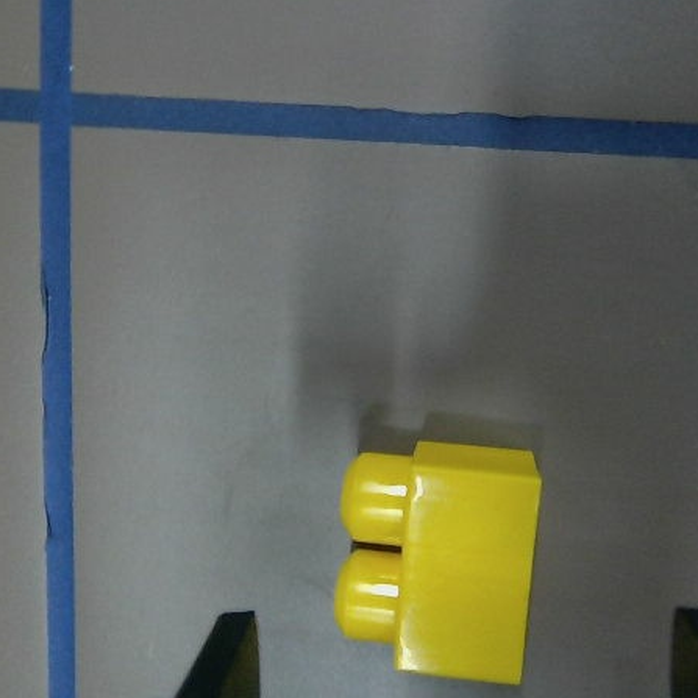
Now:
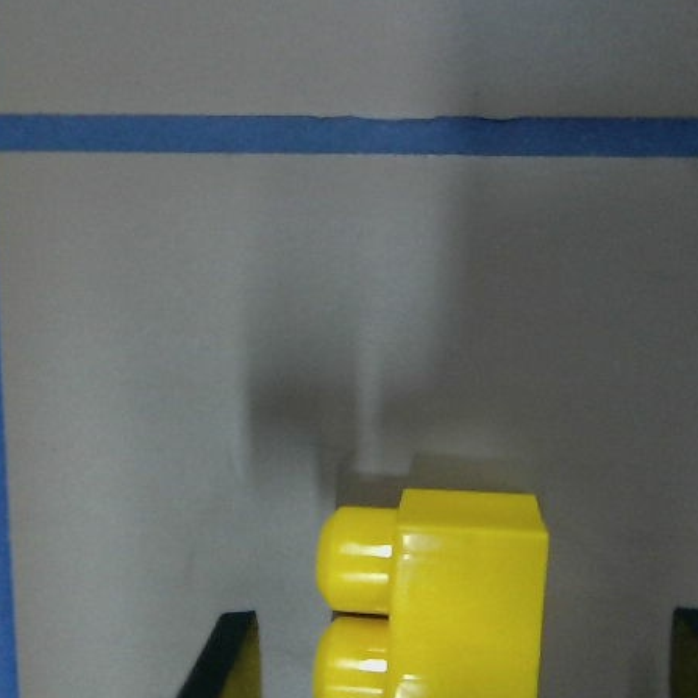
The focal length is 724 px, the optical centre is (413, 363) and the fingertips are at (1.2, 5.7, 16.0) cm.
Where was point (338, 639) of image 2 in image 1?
[357, 565]
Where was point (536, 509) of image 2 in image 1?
[532, 461]
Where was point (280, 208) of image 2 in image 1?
[321, 188]
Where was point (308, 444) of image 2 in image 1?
[338, 398]
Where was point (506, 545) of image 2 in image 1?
[505, 488]
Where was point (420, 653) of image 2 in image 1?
[427, 580]
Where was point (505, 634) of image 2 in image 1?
[500, 564]
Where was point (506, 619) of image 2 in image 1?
[501, 551]
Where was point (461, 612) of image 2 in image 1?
[463, 545]
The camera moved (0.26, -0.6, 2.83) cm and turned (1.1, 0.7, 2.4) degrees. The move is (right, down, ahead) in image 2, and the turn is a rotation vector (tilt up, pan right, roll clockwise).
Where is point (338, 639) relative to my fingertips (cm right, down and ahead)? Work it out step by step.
Same point in image 1: (357, 565)
Lens distortion: small
Corrected for the turn = (357, 565) rotated by (-1.1, -0.7, -2.4) degrees = (357, 583)
Disparity in y = 583 - 639 = -56 px
Pixels from centre = 583 - 363 = 220 px
Depth = (focal length × move down - pixels from centre × move ahead) / disparity = (724 × (-0.6) - 220 × 2.83) / (-56) = (-434.4 - 622.6) / (-56) = -1057 / (-56) = 18.9 cm
Right of the camera = (x - centre x) × depth / focal length = (338 - 413) × 18.9 / 724 = -2.0 cm
Down from the camera = (y - centre y) × depth / focal length = (639 - 363) × 18.9 / 724 = 7.2 cm
Offset = (right, down, depth) - fingertips = (-2.0, 7.2, 18.9) - (1.2, 5.7, 16.0) = (-3.2, 1.5, 2.9) cm
Is that point where the fingertips would close? no
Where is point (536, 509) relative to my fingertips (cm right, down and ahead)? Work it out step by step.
Same point in image 1: (532, 461)
Lens distortion: small
Corrected for the turn = (532, 461) rotated by (-1.1, -0.7, -2.4) degrees = (528, 470)
Disparity in y = 470 - 509 = -39 px
Pixels from centre = 470 - 363 = 107 px
Depth = (focal length × move down - pixels from centre × move ahead) / disparity = (724 × (-0.6) - 107 × 2.83) / (-39) = (-434.4 - 302.81) / (-39) = -737.21 / (-39) = 18.9 cm
Right of the camera = (x - centre x) × depth / focal length = (536 - 413) × 18.9 / 724 = 3.2 cm
Down from the camera = (y - centre y) × depth / focal length = (509 - 363) × 18.9 / 724 = 3.8 cm
Offset = (right, down, depth) - fingertips = (3.2, 3.8, 18.9) - (1.2, 5.7, 16.0) = (2.0, -1.9, 2.9) cm
Is that point where the fingertips would close? no
